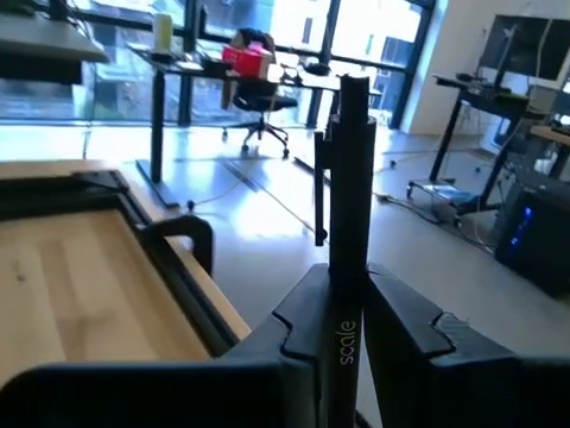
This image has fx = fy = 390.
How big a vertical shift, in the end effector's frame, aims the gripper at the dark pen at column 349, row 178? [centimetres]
Shift 3.1 cm up to line up.
